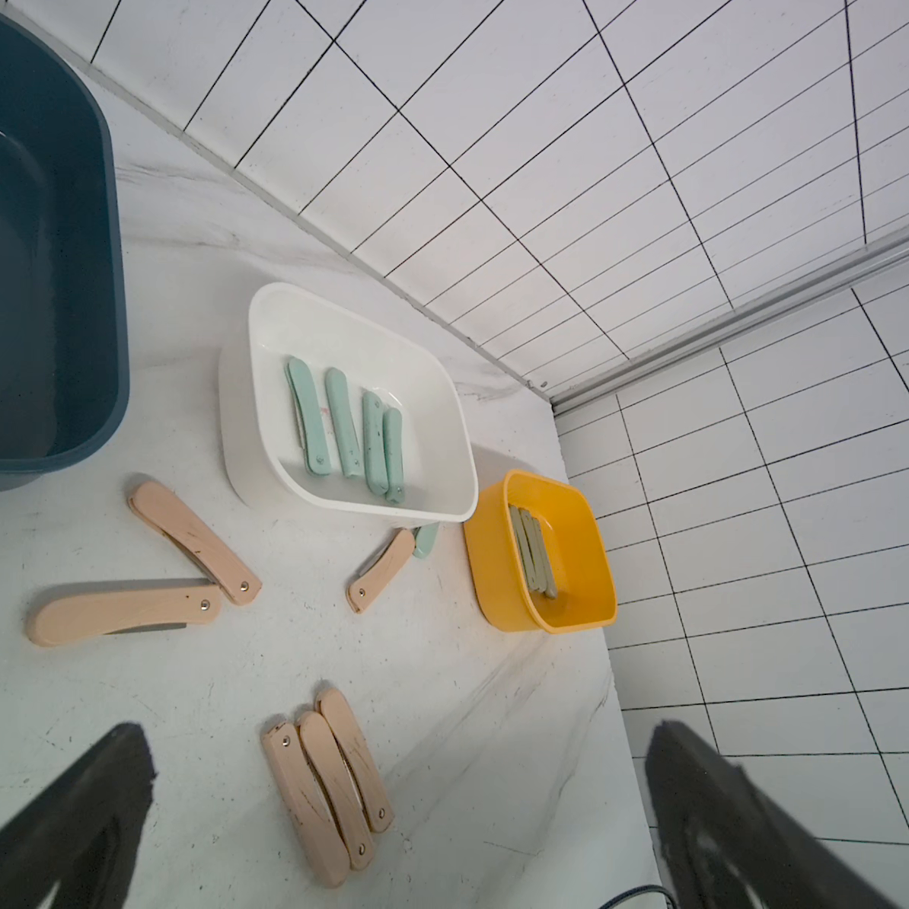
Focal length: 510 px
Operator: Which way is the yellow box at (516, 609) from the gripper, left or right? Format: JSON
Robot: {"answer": "right"}
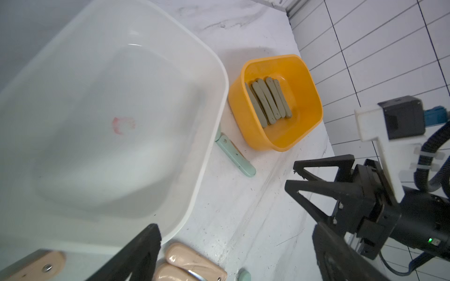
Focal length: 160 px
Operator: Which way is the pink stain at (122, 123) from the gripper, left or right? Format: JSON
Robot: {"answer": "left"}
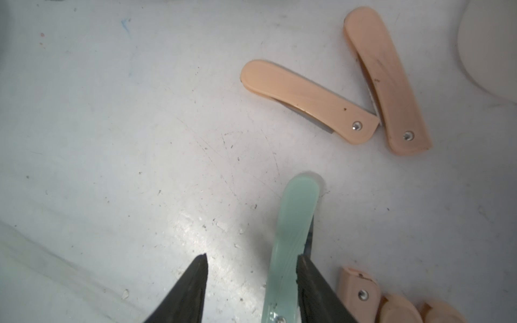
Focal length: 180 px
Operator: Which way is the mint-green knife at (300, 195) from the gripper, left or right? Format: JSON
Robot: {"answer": "right"}
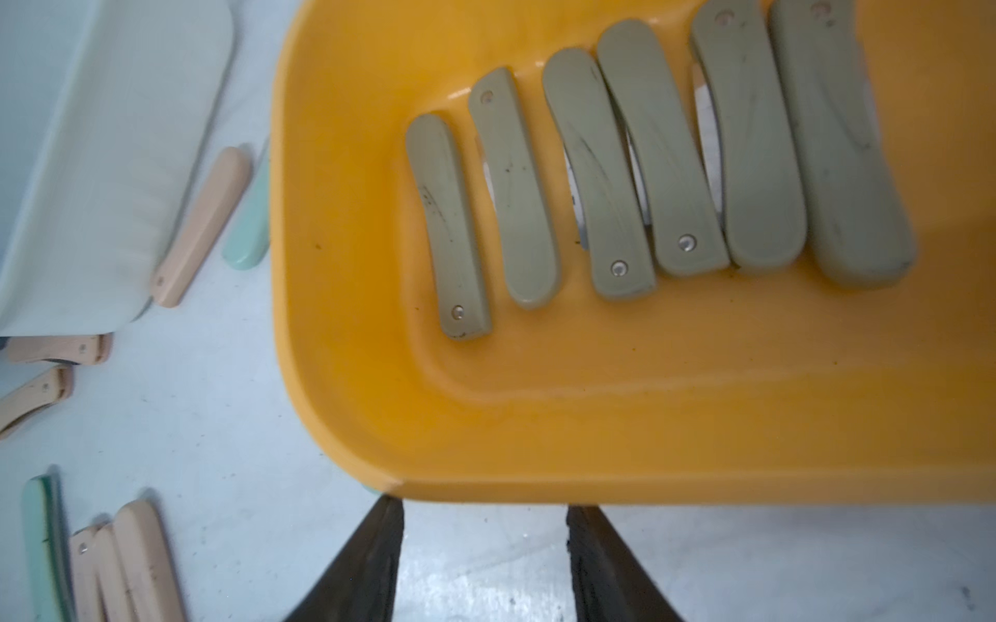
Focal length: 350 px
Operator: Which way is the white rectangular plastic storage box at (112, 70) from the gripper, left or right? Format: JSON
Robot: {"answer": "left"}
